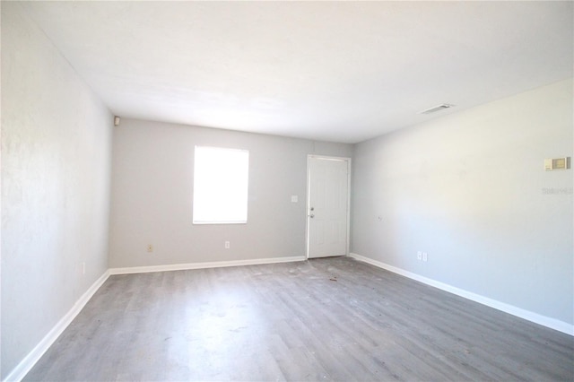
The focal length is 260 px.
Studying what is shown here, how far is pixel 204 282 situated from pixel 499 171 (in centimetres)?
406

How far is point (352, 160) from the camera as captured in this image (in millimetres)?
5734

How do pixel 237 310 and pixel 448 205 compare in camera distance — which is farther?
pixel 448 205

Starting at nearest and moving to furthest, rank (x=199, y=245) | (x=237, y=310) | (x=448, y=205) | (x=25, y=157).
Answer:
(x=25, y=157) → (x=237, y=310) → (x=448, y=205) → (x=199, y=245)

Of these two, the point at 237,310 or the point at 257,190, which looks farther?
the point at 257,190

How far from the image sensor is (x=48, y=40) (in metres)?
2.02

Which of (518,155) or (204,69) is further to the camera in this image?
(518,155)

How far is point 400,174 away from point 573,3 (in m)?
3.07

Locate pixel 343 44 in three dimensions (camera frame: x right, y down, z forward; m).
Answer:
(0.44, -1.15, 2.04)

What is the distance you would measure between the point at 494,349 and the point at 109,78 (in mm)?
4449

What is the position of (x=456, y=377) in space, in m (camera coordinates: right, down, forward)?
(1.20, 1.33, 1.86)

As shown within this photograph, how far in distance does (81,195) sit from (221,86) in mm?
1905

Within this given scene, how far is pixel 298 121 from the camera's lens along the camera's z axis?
411cm

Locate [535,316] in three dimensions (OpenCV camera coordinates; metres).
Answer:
(2.62, 1.32, 2.75)

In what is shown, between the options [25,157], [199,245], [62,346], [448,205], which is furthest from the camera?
[199,245]

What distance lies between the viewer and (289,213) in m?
5.18

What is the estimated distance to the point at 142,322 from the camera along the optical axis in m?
2.56

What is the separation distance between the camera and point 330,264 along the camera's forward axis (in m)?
4.95

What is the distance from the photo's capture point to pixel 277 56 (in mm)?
2236

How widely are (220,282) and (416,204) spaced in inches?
128

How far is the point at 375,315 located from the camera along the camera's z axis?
2.85m

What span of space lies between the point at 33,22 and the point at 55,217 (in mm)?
1454

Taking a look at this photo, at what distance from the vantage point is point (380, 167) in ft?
16.3
